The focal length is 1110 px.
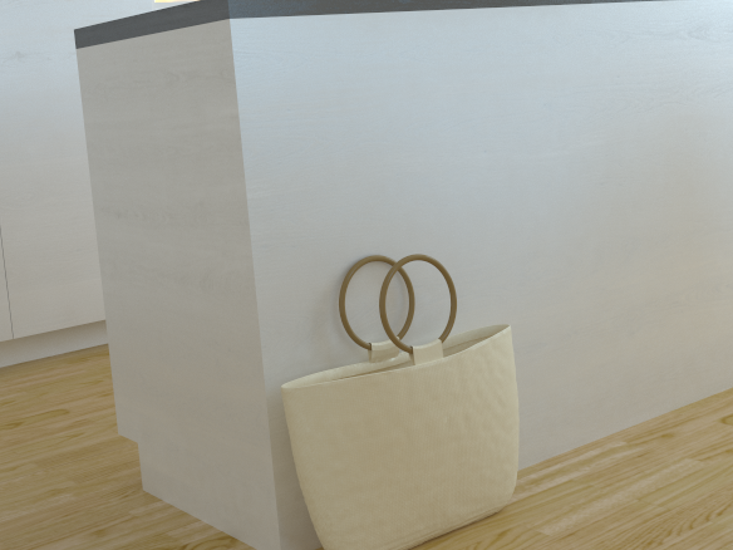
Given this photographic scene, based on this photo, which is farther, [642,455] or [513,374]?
[642,455]

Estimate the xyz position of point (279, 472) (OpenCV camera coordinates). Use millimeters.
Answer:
(-147, 331, 1888)

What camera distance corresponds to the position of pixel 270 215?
1.83 meters

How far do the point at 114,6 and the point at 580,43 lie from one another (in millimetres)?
1827

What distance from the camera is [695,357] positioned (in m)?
2.59

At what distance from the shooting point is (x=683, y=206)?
2.52 metres

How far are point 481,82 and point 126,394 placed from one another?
3.15ft

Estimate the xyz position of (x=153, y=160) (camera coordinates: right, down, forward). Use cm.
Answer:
(-39, -21, 203)

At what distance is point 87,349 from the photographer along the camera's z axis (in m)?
3.65

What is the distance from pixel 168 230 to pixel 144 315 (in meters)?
0.22

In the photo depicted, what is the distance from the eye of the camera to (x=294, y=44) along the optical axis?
183 cm

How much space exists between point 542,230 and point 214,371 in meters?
0.72

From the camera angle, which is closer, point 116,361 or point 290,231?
point 290,231

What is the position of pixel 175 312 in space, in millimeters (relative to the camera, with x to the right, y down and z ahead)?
(-357, 69, 2064)

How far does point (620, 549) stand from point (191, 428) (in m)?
0.79

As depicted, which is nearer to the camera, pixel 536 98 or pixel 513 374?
pixel 513 374

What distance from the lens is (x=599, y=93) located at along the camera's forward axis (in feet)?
7.60

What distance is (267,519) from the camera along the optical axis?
192cm

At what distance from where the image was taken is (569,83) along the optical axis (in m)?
2.26

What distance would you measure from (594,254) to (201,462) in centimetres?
91

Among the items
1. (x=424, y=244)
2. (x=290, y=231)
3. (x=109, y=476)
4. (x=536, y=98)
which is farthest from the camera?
(x=109, y=476)

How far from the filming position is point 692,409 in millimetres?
2543

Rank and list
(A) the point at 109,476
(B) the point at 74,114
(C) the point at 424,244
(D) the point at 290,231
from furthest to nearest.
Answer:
(B) the point at 74,114, (A) the point at 109,476, (C) the point at 424,244, (D) the point at 290,231
